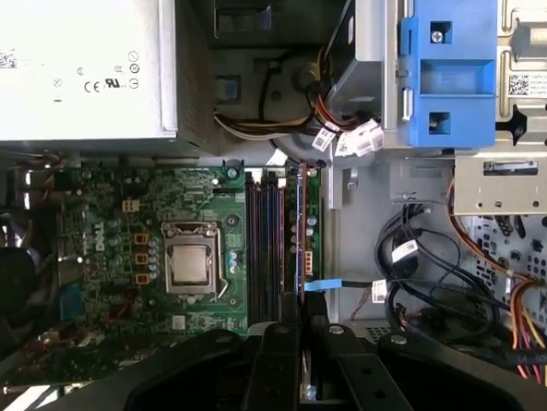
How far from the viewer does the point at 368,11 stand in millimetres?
181

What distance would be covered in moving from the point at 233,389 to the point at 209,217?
0.23 meters

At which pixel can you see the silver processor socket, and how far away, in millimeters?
(191,262), 330 millimeters

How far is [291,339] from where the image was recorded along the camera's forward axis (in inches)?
4.43

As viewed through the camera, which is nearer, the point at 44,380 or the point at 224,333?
the point at 224,333

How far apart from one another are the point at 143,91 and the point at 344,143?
4.77 inches

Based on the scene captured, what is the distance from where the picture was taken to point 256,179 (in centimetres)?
32.2

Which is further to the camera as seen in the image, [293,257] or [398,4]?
[293,257]

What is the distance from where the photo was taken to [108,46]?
184mm

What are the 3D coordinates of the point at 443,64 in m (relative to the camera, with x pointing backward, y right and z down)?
(-0.177, 0.083, -0.069)

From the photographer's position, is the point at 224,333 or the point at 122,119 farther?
the point at 122,119

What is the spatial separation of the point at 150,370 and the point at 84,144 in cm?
16.4

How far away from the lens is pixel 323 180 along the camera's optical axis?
338 millimetres

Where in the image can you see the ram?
(303,240)

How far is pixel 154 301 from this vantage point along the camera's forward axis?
1.106 ft

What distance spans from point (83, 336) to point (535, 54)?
40.1cm

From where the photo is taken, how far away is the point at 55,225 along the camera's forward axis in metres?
0.28

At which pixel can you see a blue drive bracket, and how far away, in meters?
[448,64], 0.178 meters

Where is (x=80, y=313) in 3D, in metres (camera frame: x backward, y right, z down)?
(-0.338, -0.181, 0.101)

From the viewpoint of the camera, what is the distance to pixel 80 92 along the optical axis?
18.5cm
